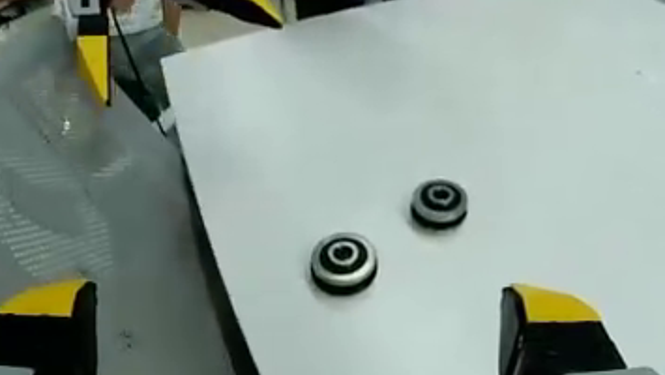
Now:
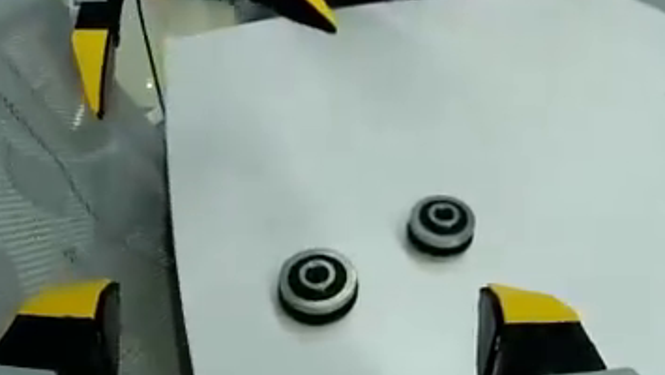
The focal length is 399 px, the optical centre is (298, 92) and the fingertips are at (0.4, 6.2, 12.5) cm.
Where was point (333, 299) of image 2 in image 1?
[357, 273]
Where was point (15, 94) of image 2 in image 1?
[52, 119]
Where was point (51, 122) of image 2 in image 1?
[74, 143]
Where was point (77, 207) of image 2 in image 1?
[100, 221]
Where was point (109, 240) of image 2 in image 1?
[132, 250]
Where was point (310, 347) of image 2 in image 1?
[343, 314]
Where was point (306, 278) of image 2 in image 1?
[334, 257]
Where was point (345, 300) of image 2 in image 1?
[368, 273]
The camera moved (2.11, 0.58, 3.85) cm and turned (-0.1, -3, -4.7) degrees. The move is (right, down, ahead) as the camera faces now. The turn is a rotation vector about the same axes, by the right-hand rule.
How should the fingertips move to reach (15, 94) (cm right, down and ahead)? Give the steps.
In image 1: (52, 119)
Lens distortion: too large to triangulate
Estimated depth ≈ 21.1 cm
Right of the camera ≈ -18.3 cm
Down from the camera ≈ 0.1 cm
Offset = (right, down, depth) - fingertips = (-18.3, 0.1, 21.1) - (0.4, 6.2, 12.5) = (-18.7, -6.1, 8.6) cm
Between the fingers? no
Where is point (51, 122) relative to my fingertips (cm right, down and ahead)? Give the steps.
In image 1: (74, 143)
Lens distortion: too large to triangulate
Estimated depth ≈ 23.1 cm
Right of the camera ≈ -16.6 cm
Down from the camera ≈ 2.0 cm
Offset = (right, down, depth) - fingertips = (-16.6, 2.0, 23.1) - (0.4, 6.2, 12.5) = (-17.0, -4.2, 10.6) cm
Between the fingers? no
